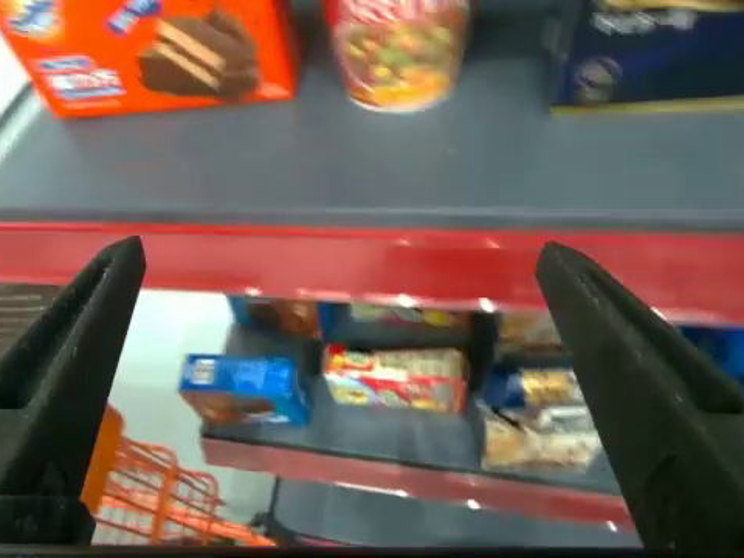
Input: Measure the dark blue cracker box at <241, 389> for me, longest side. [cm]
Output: That's around 14.5 cm.
